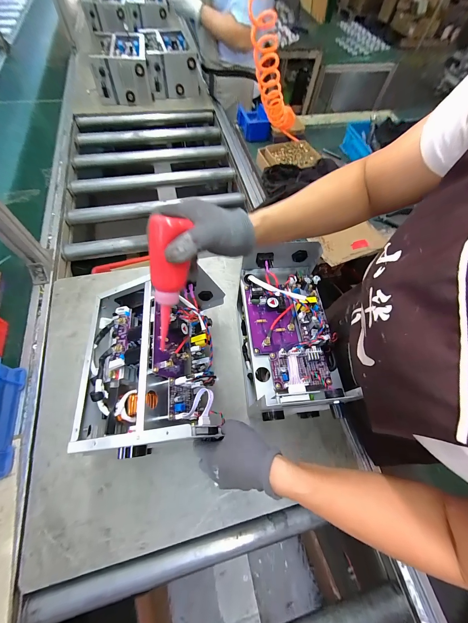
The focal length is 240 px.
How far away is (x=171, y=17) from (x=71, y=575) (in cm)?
243.3

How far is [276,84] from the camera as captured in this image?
716mm

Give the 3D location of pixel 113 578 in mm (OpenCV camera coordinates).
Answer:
(-197, 437, 396)

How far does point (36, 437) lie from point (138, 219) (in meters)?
0.673

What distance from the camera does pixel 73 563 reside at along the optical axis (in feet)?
1.280

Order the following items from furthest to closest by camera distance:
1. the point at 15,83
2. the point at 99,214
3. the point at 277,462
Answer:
the point at 15,83 > the point at 99,214 > the point at 277,462

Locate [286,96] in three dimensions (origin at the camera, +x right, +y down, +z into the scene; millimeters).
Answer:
(410, -1679, 1884)

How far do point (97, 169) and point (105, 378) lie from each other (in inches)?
34.90

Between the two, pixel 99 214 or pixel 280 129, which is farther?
pixel 280 129

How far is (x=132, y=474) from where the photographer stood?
1.445 feet

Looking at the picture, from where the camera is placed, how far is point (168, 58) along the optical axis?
1.020m

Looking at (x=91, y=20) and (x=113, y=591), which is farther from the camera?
(x=91, y=20)

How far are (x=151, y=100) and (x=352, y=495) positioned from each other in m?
1.453

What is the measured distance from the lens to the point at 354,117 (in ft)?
3.593

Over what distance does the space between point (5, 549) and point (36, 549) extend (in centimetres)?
4.7

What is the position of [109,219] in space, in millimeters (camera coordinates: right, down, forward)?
(-415, -306, 807)

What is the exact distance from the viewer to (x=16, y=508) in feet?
1.360

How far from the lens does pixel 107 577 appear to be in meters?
0.398

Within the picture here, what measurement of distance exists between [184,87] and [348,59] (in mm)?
1482

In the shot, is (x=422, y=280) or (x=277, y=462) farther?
(x=277, y=462)

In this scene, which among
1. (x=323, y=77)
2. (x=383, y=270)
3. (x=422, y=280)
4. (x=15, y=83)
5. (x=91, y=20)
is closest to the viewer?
(x=422, y=280)

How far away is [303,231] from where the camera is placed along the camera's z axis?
34.4cm

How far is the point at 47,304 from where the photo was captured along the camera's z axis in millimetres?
604
